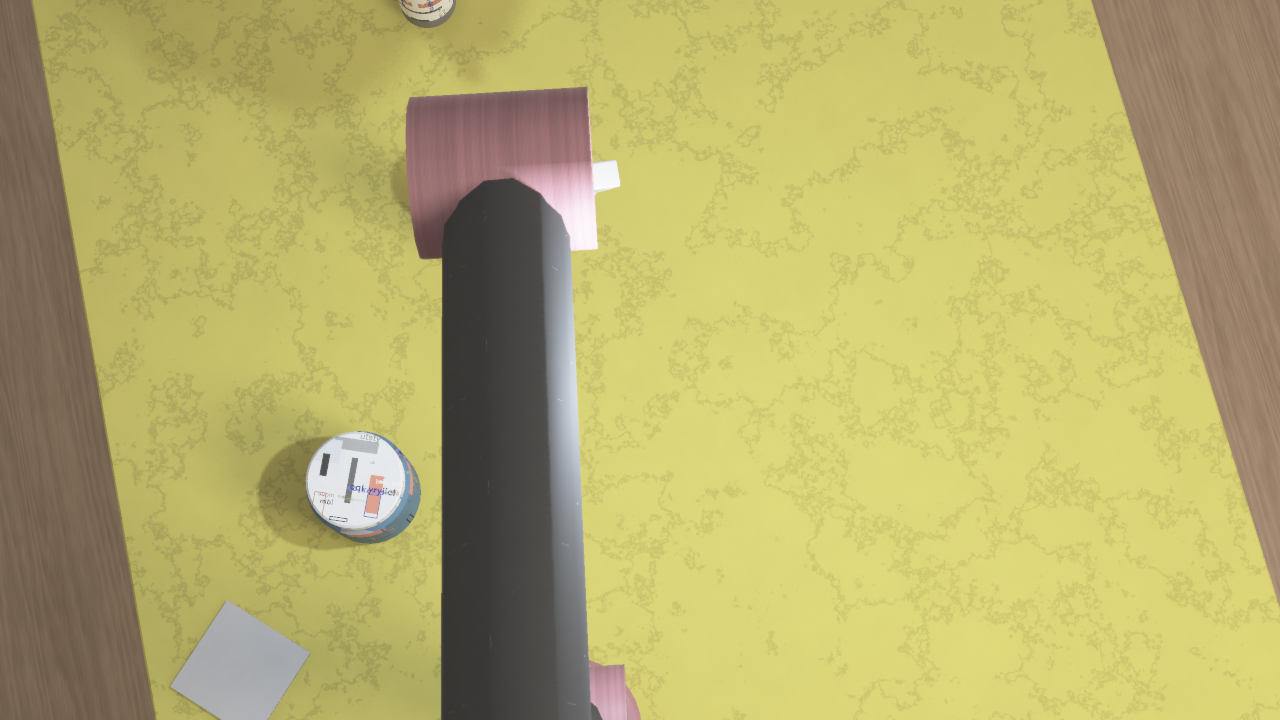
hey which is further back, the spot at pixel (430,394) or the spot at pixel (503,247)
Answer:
the spot at pixel (430,394)
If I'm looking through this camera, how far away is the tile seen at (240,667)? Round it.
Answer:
5 ft
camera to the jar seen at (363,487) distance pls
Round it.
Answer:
5 ft
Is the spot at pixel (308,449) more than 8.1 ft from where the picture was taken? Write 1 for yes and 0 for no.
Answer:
0
